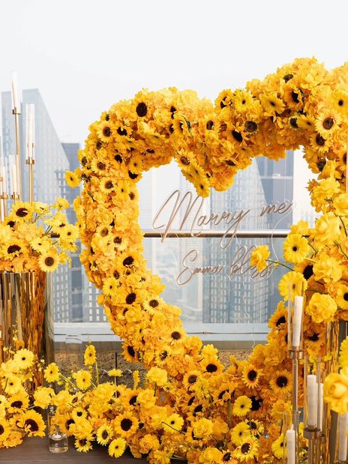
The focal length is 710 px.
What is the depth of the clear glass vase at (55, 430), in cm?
283.2
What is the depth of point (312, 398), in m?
1.610
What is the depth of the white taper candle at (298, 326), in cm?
159.2
